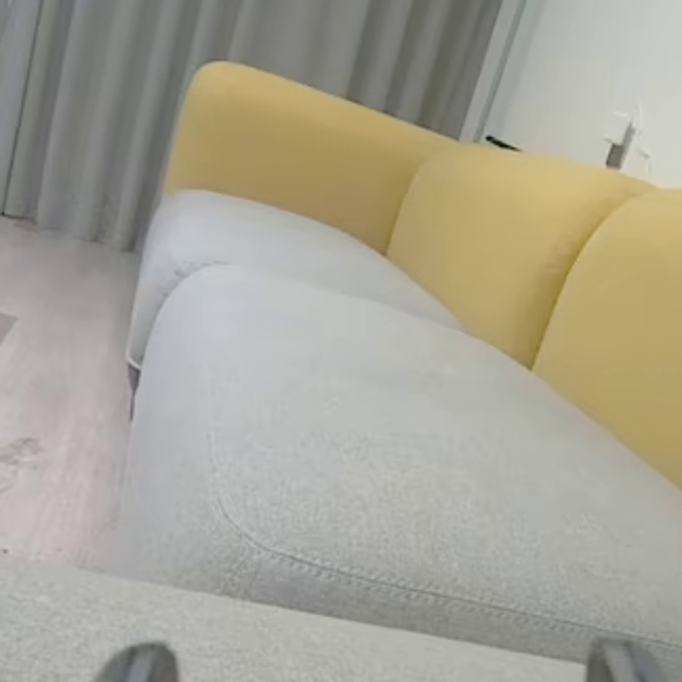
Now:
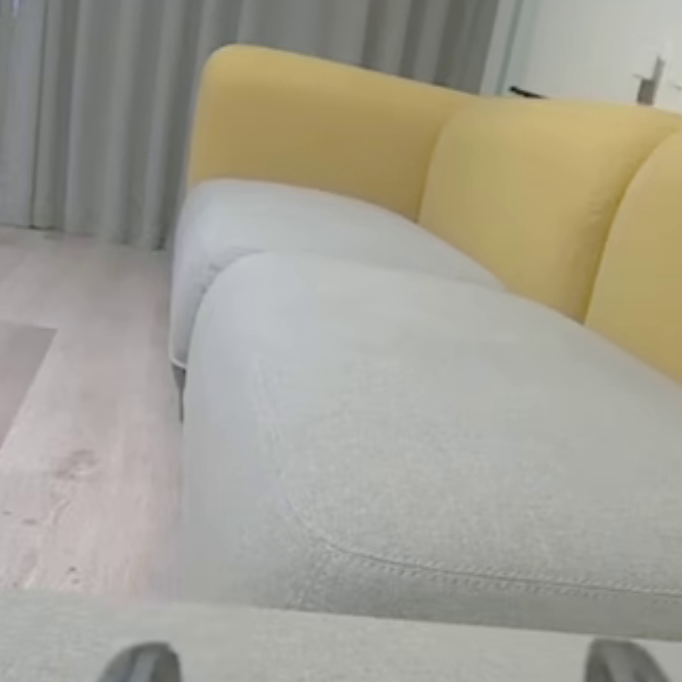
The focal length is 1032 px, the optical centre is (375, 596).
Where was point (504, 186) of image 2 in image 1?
[470, 229]
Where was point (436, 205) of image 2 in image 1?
[404, 240]
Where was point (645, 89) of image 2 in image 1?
[614, 153]
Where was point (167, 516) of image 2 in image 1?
[106, 511]
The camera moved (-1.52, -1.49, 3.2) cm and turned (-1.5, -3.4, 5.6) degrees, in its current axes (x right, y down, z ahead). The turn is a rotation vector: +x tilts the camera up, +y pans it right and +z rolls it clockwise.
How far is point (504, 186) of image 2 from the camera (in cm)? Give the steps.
Match in image 1: (470, 229)
Lens distortion: small
With the camera's turn undone = (470, 229) rotated by (1.5, 3.4, -5.6) degrees = (495, 185)
Disparity in x = 495 - 504 = -9 px, too small to triangulate
Depth by eye ≈ 207.4 cm
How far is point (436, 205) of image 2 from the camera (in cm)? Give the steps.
Match in image 1: (404, 240)
Lens distortion: small
With the camera's turn undone = (404, 240) rotated by (1.5, 3.4, -5.6) degrees = (429, 204)
Disparity in x = 429 - 436 = -7 px, too small to triangulate
Depth by eye ≈ 255.4 cm
